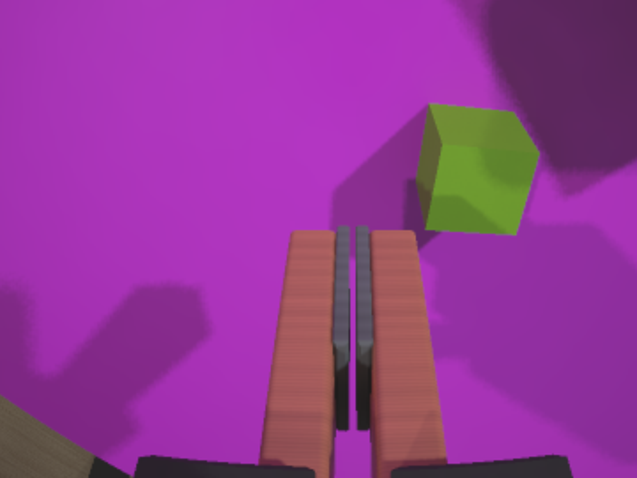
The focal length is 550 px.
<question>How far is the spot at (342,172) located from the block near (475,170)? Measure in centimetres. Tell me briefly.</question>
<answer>Around 3.8 cm, point to point.</answer>
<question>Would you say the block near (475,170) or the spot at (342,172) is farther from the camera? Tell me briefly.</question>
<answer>The spot at (342,172), by depth.</answer>
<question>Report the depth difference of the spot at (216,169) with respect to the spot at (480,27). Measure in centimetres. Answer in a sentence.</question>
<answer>I'd say 2.6 cm.</answer>
